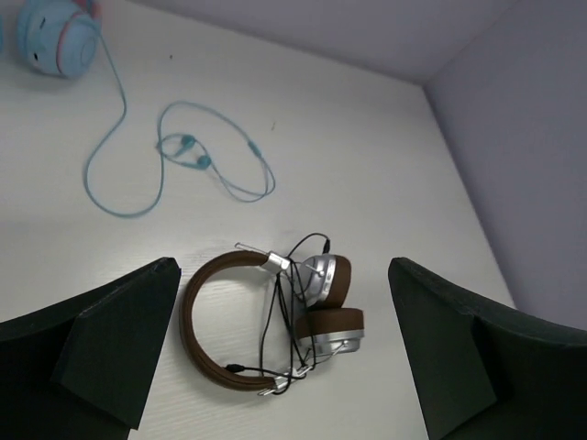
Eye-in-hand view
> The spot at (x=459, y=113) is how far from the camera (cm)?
78.9 cm from the camera.
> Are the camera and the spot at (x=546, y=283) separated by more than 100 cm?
No
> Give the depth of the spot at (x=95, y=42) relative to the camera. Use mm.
400 mm.
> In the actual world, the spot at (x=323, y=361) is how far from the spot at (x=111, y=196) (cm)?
Roughly 30.7 cm in a straight line.
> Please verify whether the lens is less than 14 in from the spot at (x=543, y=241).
No
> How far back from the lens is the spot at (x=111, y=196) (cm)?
Maybe 38.5 cm.
